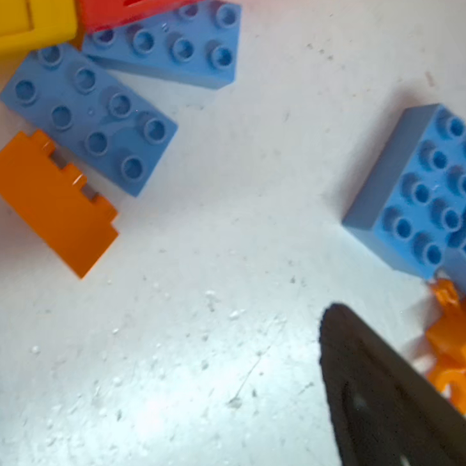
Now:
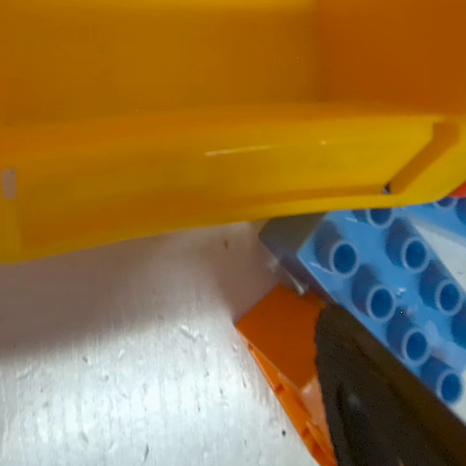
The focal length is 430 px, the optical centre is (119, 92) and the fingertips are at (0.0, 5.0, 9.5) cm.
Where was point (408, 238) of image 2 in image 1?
[79, 68]
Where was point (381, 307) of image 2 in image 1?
[67, 121]
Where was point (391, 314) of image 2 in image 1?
[70, 122]
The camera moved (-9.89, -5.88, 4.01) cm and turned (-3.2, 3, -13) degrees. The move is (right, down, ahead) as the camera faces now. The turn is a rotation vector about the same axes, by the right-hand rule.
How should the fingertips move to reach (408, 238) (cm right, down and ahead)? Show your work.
Same point in image 1: (79, 68)
Lens distortion: small
With the camera's turn undone = (79, 68) rotated by (3.2, -3, 13) degrees = (65, 33)
Shift in x = 65 − 408 = -343 px
Pixels from centre = 65 − 119 = -54 px
Depth = (focal length × move right − pixels from centre × move ahead) ÷ shift = (430 × (-9.89) − (-54) × 4.01) ÷ (-343) = (-4252.7 − (-216.54)) ÷ (-343) = -4036.16 ÷ (-343) = 11.8 cm
Right of the camera ≈ 8.0 cm
Down from the camera ≈ 3.7 cm
Offset = (right, down, depth) − fingertips = (8.0, 3.7, 11.8) − (0.0, 5.0, 9.5) = (8.0, -1.3, 2.3) cm
Between the fingers? no
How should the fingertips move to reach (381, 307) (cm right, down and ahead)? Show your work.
Same point in image 1: (67, 121)
Lens distortion: small
With the camera's turn undone = (67, 121) rotated by (3.2, -3, 13) degrees = (42, 82)
Shift in x = 42 − 381 = -339 px
Pixels from centre = 42 − 119 = -77 px
Depth = (focal length × move right − pixels from centre × move ahead) ÷ shift = (430 × (-9.89) − (-77) × 4.01) ÷ (-339) = (-4252.7 − (-308.77)) ÷ (-339) = -3943.93 ÷ (-339) = 11.6 cm
Right of the camera ≈ 7.1 cm
Down from the camera ≈ 5.5 cm
Offset = (right, down, depth) − fingertips = (7.1, 5.5, 11.6) − (0.0, 5.0, 9.5) = (7.1, 0.5, 2.1) cm
Between the fingers? no
